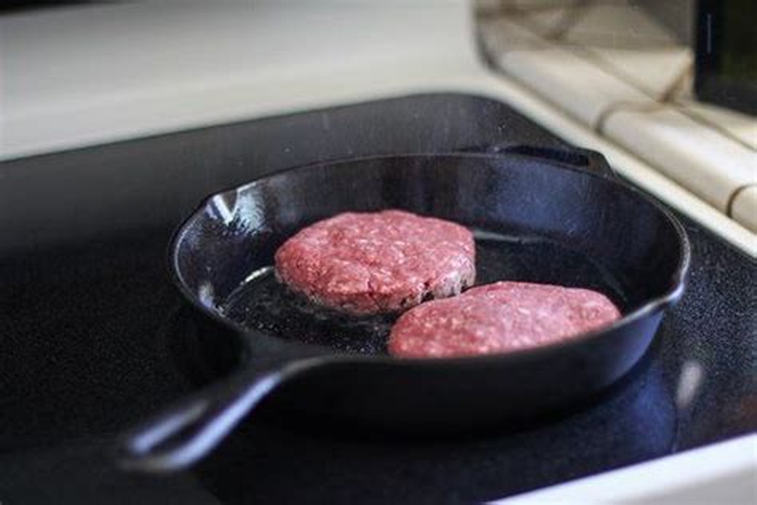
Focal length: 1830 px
Quick one: the skillet rim at (470, 358) or the surface at (647, 160), which is farther out from the camera?
the surface at (647, 160)
Quick one: the raw burger patty at (499, 320) or the surface at (676, 93), which is farther out from the camera?
the surface at (676, 93)
Quick one: the surface at (658, 176) or the surface at (131, 325), which is farther out from the camera?
the surface at (658, 176)
Based on this photo, what's the distance between the skillet rim at (470, 358) and the raw burger patty at (499, 320)?
approx. 3.7 inches
Compute the norm of the vector from the surface at (647, 160) to the surface at (676, 93).
approx. 4.5 inches
